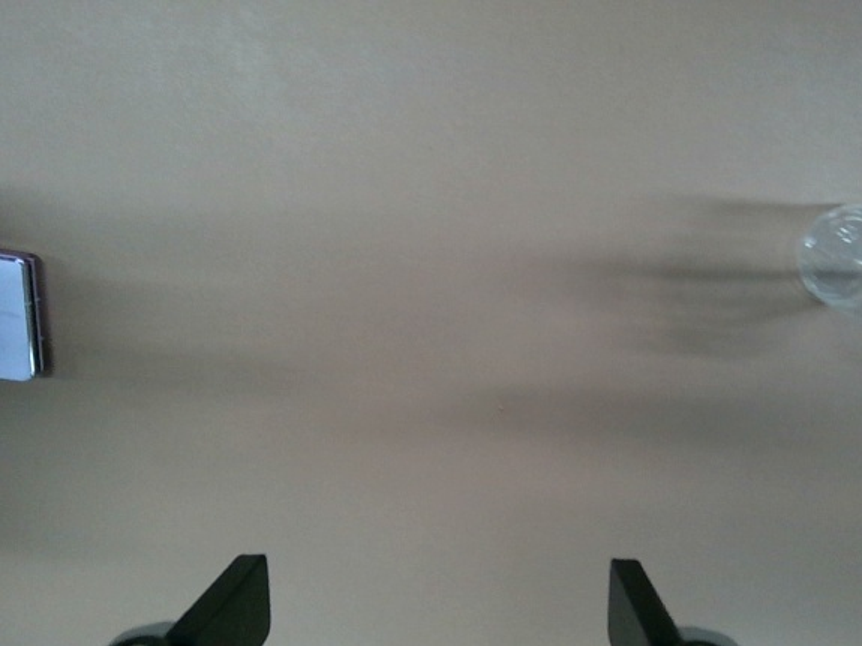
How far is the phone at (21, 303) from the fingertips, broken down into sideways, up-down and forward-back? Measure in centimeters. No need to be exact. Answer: left 29, up 7 and forward 22
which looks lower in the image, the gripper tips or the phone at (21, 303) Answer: the gripper tips
